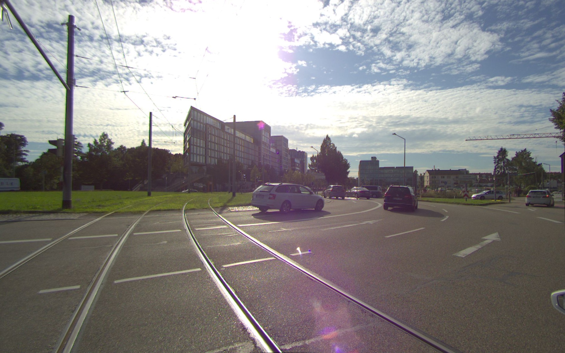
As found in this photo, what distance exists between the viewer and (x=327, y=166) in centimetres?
7151

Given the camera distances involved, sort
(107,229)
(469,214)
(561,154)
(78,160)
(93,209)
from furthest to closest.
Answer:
(561,154)
(78,160)
(469,214)
(93,209)
(107,229)

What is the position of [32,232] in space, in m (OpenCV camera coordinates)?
(-6.73, 1.38, 7.72)

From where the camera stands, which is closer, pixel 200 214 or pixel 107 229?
pixel 107 229

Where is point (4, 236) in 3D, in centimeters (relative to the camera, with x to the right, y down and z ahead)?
(-692, 138, 715)

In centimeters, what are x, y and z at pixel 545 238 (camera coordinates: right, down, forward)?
(738, 162, 820)

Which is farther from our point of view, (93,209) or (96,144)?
(96,144)

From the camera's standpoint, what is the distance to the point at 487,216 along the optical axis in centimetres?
1382

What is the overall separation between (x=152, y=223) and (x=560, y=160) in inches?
3630

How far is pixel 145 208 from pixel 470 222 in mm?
14187

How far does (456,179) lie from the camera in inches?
1265

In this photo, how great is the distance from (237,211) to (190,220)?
3.43 m

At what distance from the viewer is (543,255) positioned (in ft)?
20.3

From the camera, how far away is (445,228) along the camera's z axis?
9511 mm

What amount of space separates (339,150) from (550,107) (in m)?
54.6

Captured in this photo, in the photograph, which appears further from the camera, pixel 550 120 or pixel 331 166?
pixel 331 166

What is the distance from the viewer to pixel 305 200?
49.9 feet

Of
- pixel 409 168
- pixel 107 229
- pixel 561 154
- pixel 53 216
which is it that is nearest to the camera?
pixel 107 229

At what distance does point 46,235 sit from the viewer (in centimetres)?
732

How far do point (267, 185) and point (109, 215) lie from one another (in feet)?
21.5

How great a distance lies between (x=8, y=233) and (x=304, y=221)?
28.1 feet

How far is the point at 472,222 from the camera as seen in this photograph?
1116cm

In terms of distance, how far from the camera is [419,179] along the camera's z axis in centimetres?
4263
